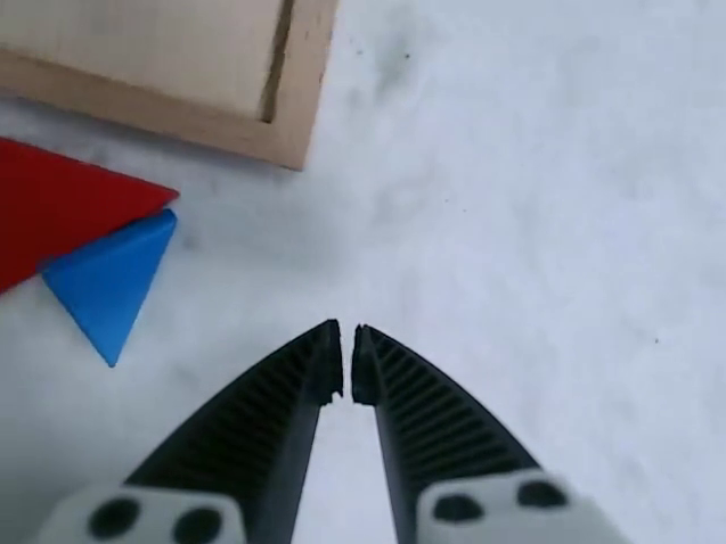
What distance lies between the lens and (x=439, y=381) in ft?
0.352

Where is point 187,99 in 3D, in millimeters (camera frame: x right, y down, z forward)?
(-45, -44, 134)

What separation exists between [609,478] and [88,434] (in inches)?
6.35

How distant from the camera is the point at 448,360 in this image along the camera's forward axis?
0.499ft

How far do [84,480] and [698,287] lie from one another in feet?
0.631

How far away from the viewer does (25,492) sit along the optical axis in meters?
0.160

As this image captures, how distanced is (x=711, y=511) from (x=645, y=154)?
12.1 centimetres

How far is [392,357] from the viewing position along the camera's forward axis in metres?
0.116

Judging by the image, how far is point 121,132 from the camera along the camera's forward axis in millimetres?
135

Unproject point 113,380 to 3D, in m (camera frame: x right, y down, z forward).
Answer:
(-0.072, 0.032, 0.152)

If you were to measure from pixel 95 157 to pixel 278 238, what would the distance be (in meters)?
0.051

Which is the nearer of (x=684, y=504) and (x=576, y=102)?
(x=576, y=102)

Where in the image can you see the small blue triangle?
(109,279)

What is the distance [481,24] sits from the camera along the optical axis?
13.1cm

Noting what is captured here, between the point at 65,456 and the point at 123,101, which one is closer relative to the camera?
the point at 123,101

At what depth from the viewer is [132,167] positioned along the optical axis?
137mm

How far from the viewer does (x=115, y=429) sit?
0.155 metres
